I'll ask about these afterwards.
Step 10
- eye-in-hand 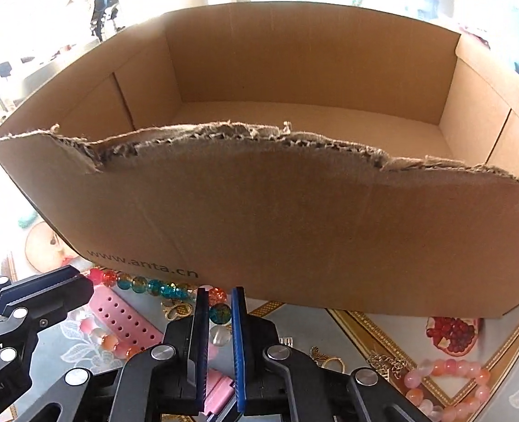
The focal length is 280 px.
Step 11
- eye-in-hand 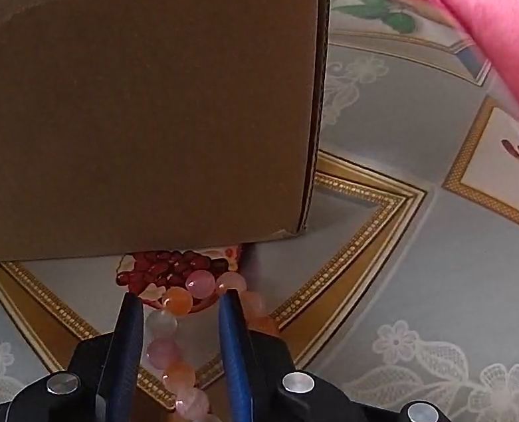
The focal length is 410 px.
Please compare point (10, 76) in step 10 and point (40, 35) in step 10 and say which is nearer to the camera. Point (10, 76) in step 10 is nearer the lens.
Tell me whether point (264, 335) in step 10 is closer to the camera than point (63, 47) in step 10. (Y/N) Y.
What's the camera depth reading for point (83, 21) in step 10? Estimated at 123.9cm.
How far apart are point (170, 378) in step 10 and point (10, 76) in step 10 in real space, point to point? About 177.8cm.
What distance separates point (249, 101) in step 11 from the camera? It's 9.4cm away.
